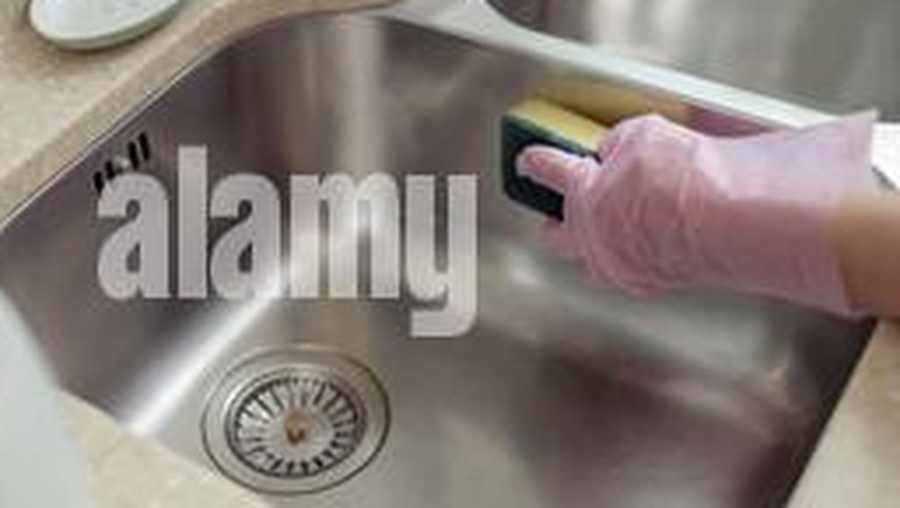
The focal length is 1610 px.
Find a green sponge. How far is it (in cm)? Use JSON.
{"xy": [551, 134], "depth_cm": 92.8}
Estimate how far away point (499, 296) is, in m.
1.024
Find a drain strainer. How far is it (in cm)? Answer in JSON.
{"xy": [295, 422], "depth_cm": 97.6}
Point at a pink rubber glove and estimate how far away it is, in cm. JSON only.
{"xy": [709, 208], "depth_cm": 81.4}
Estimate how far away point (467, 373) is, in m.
0.996
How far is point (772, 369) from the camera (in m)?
0.933
